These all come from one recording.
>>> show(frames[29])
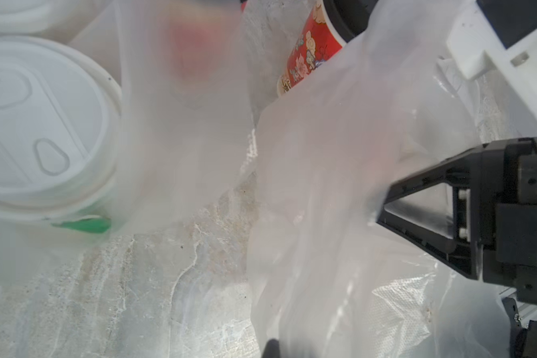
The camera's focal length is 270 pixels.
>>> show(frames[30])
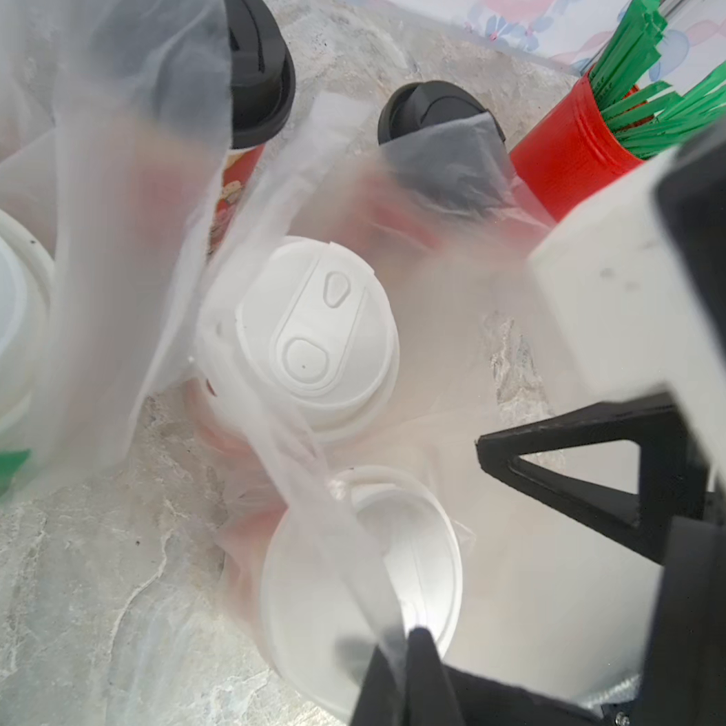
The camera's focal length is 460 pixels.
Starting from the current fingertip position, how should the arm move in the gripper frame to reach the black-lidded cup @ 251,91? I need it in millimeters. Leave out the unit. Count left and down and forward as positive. [72, -103, 175]
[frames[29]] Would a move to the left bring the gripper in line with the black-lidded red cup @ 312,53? No.
